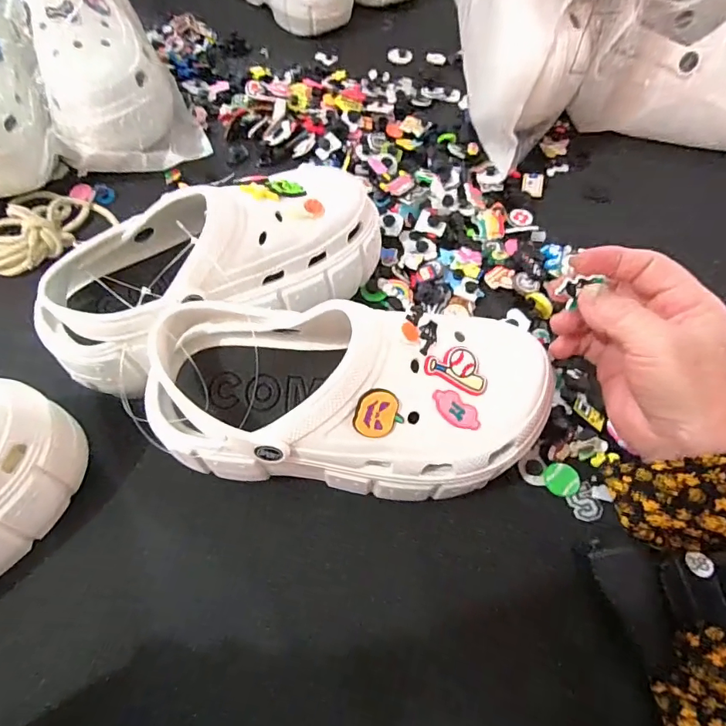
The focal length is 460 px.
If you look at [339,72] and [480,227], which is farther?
[339,72]

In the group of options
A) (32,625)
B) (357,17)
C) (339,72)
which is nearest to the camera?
(32,625)

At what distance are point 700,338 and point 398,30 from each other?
1.943 feet

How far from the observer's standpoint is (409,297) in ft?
1.315

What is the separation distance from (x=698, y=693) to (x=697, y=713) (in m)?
0.020

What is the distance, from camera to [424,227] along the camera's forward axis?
440mm

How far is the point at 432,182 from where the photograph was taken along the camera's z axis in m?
0.463

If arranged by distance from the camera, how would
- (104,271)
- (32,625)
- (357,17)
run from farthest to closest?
1. (357,17)
2. (104,271)
3. (32,625)

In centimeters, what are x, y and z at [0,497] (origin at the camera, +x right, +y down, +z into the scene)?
(-20.7, 7.7, 25.2)

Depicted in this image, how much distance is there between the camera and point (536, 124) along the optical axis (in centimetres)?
46.3

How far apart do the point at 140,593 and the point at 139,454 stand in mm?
94

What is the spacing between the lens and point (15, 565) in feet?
0.926

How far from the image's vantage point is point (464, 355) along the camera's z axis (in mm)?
260

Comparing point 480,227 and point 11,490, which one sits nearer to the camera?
point 11,490

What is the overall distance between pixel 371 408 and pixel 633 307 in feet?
0.501

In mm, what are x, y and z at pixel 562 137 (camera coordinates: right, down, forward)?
(218, -244, 538)

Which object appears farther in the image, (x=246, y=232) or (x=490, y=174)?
(x=490, y=174)

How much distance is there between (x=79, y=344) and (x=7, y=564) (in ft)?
0.475

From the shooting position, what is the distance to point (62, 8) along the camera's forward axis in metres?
0.421

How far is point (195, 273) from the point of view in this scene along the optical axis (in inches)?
11.47

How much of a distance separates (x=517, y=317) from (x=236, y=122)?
0.366 metres

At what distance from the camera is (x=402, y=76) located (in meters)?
0.583

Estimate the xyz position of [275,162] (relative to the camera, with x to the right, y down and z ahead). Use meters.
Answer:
(-0.091, -0.205, 0.493)
